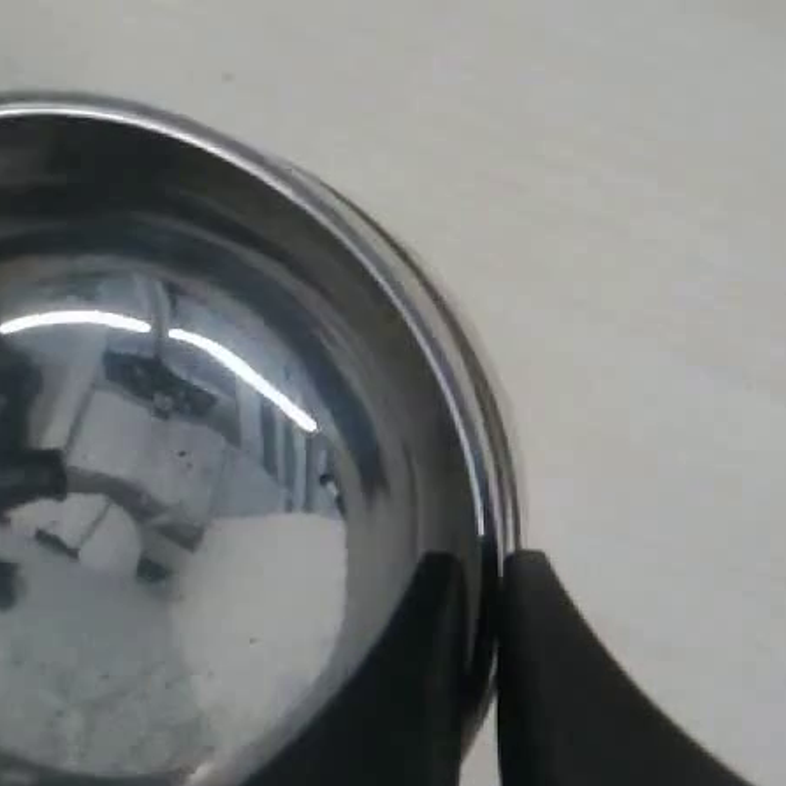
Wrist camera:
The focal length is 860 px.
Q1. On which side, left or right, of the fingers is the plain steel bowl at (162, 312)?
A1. Left.

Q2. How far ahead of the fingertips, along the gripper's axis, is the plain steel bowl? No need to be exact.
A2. 5 cm.

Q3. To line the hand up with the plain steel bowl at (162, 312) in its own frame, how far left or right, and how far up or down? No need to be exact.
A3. Left: 6 cm, then up: 3 cm.

